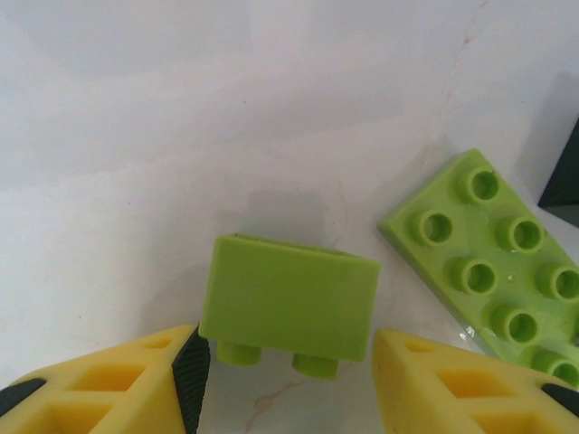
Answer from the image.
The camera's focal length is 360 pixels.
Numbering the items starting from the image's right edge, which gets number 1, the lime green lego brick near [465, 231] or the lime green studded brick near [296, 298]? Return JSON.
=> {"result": "the lime green lego brick"}
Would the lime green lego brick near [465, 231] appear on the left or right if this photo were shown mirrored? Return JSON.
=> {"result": "left"}
